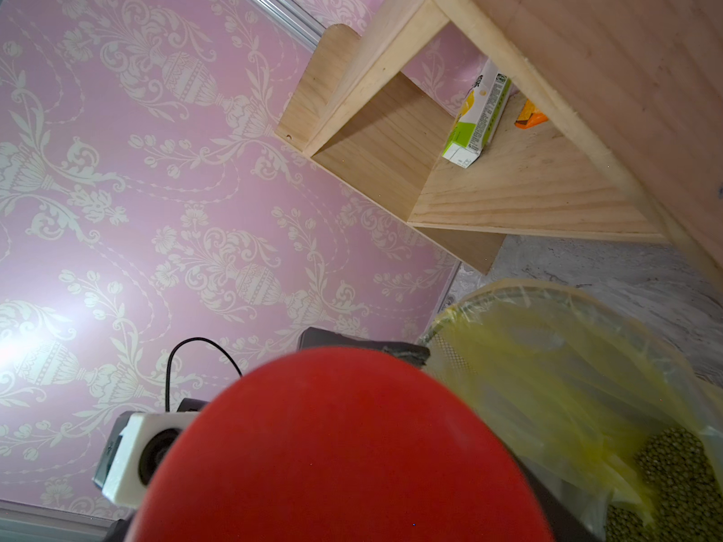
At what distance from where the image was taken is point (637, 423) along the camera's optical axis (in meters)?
0.309

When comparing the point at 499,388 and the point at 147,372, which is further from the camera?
the point at 147,372

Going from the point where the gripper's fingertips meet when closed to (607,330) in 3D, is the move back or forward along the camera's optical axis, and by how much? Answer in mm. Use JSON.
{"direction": "forward", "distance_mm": 78}

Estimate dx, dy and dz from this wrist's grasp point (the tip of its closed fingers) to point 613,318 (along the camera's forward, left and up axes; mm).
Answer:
(77, -141, 25)

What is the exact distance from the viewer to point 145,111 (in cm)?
54.0

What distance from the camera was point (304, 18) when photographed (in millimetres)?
597

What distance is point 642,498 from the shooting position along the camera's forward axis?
11.97 inches

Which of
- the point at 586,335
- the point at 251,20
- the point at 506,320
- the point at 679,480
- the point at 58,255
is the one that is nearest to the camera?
the point at 586,335

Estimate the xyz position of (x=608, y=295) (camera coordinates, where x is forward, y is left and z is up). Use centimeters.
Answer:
(44.0, -34.1, -3.1)

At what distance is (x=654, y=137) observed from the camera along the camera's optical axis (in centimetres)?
18.1

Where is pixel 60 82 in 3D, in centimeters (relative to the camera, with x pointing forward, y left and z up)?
(49.0, 51.9, 30.2)

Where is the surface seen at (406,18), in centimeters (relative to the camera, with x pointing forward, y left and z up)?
(16.0, -2.3, 12.4)

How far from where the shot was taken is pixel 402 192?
1.817ft

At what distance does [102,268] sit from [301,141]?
1.444 ft

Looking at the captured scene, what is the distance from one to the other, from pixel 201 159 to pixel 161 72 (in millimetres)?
155

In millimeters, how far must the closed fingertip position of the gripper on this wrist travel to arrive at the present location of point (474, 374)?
251

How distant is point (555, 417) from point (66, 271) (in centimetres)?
77.4

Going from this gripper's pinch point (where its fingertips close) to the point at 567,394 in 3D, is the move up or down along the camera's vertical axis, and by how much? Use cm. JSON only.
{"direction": "down", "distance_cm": 6.0}

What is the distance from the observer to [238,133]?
60.4cm

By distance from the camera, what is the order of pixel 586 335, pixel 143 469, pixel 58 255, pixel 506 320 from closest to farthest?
1. pixel 143 469
2. pixel 586 335
3. pixel 506 320
4. pixel 58 255

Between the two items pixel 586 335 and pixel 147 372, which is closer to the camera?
pixel 586 335

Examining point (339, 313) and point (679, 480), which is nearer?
point (679, 480)

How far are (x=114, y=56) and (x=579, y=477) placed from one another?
0.887 m

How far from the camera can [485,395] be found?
1.054ft

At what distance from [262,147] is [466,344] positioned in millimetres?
545

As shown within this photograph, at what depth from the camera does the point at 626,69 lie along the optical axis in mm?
166

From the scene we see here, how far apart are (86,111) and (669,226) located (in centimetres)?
78.7
